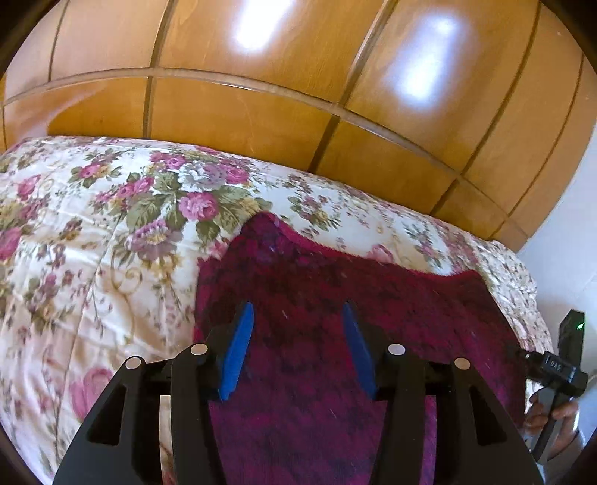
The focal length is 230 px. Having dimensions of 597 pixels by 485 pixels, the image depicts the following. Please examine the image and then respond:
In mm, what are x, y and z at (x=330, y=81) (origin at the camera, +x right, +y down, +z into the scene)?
(61, -316, 342)

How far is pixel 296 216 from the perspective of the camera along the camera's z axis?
1.021 feet

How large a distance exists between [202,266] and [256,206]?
0.12 meters

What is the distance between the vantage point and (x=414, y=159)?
46.5 cm

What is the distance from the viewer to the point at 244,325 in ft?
0.33

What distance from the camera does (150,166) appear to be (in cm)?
27.5

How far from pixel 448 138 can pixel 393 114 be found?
0.552 feet

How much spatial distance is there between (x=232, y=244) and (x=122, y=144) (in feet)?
1.06

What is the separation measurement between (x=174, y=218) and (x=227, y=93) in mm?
281

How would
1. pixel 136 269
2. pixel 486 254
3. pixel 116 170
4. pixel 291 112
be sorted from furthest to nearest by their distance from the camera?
pixel 486 254 > pixel 291 112 > pixel 116 170 > pixel 136 269

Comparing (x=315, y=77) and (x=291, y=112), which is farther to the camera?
(x=291, y=112)

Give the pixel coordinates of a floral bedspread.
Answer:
(93, 243)

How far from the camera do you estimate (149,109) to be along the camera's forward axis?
1.096ft

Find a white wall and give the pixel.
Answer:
(575, 243)

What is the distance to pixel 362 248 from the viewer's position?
31.4 cm

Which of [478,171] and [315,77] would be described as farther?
[478,171]

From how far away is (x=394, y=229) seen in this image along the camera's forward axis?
387 millimetres

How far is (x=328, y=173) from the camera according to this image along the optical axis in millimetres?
491

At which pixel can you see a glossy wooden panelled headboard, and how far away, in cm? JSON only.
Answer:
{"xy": [261, 111], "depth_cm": 38.1}

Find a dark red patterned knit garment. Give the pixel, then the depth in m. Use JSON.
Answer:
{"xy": [355, 284], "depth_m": 0.236}

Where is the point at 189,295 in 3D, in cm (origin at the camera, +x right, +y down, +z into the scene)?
(-9.9, 4.1, 19.0)
